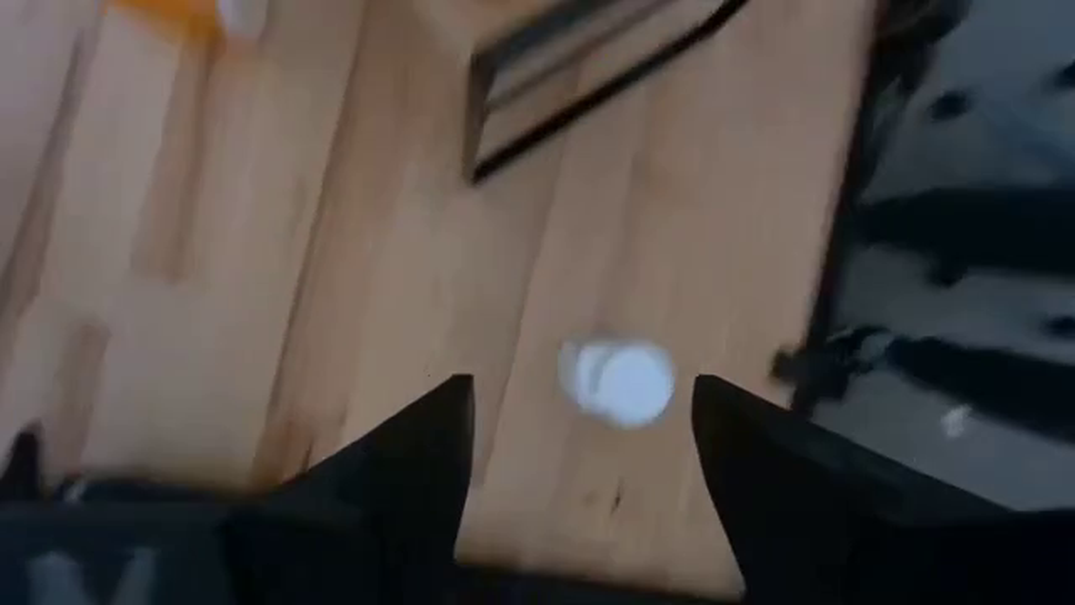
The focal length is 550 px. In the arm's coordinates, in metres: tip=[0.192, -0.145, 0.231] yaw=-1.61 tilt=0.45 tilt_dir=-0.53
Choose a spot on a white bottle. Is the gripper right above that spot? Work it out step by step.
White bottle: at (620, 378)
Going straight down, the gripper lands at: (476, 355)
Offset right in the image ≈ 0.064 m
Offset up in the image ≈ -0.009 m
Image right, in the arm's axes = (cos(yaw), sin(yaw)) = (cos(-1.61), sin(-1.61)) = (-0.039, -0.999)
Image up, in the arm's axes = (-sin(yaw), cos(yaw)) = (0.999, -0.039)
Move = offset right × image right + offset up × image up = 0.064 × (-0.039, -0.999) + (-0.009) × (0.999, -0.039) = (-0.011, -0.064) m
Goal = tip + move = (0.192, -0.145) + (-0.011, -0.064) = (0.181, -0.209) m
Length of the move = √((-0.011)² + (-0.064)²) = 0.065 m
Lined up (within 0.02 m)? 0.065 ≥ 0.02, so no
